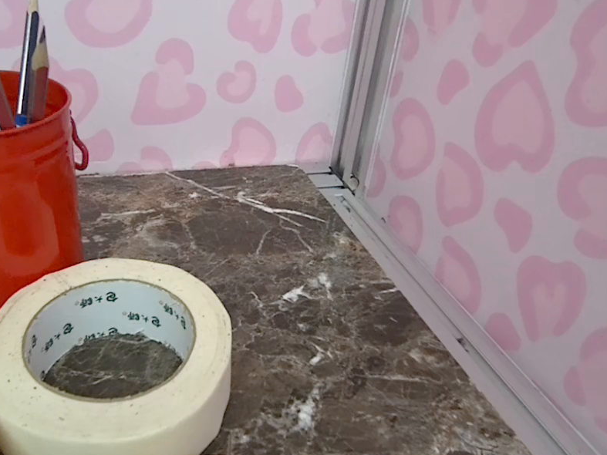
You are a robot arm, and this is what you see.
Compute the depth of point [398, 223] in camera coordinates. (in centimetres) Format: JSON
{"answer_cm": 52.7}
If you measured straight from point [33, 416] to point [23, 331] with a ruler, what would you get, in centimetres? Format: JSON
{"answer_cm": 4.9}
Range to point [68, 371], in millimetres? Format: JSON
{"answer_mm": 263}
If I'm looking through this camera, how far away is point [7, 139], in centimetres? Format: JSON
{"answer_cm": 22.1}
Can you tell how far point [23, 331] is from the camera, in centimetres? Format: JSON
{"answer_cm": 23.0}
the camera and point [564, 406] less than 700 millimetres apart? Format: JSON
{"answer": true}
